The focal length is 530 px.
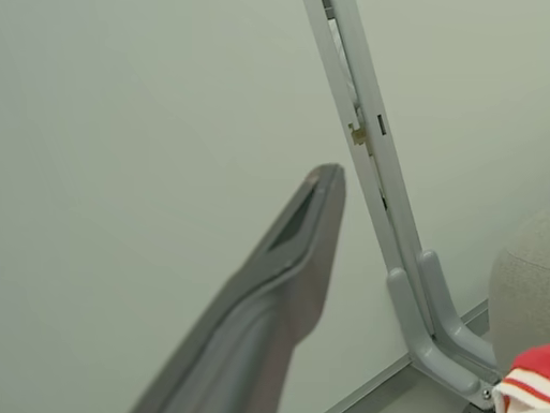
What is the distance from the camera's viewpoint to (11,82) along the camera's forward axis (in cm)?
67.4

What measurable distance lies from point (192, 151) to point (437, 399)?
0.573m

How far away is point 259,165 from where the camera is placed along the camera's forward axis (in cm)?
78.9

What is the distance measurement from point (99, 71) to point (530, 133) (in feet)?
2.452

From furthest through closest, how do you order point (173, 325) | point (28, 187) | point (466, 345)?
point (466, 345) → point (173, 325) → point (28, 187)

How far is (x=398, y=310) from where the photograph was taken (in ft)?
2.942

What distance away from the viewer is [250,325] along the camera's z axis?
0.078 metres

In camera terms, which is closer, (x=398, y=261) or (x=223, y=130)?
(x=223, y=130)

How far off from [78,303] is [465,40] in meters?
0.708

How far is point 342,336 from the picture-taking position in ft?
2.875

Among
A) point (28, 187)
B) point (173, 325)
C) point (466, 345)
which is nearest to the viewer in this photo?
point (28, 187)

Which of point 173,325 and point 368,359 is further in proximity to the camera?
point 368,359

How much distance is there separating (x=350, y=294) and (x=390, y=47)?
0.408 m

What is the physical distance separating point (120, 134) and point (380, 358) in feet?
1.755

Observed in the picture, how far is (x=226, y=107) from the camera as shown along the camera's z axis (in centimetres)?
76.2

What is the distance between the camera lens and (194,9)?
72.7 centimetres

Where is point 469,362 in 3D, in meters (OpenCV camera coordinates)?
(0.319, 0.264, 0.857)

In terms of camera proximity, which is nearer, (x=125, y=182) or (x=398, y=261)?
(x=125, y=182)

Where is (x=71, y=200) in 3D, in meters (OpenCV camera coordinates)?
(-0.232, -0.011, 0.716)

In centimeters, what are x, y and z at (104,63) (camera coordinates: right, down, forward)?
(-20.0, -17.5, 70.4)

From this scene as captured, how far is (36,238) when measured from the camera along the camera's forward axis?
2.328 feet

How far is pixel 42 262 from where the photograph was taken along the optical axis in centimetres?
71.6

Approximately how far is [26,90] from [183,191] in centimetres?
20.9
